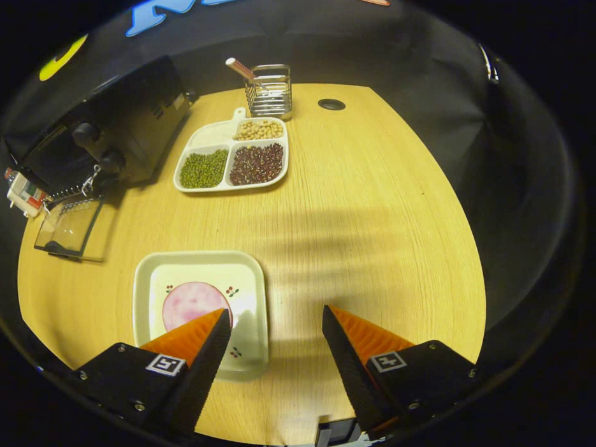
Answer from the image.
what depth is the spot at pixel (326, 360) at
Tell me briefly.
155 mm from the camera.
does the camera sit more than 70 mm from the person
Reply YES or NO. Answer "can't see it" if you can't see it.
can't see it
Any ham slice in view? Reply YES or NO.
YES
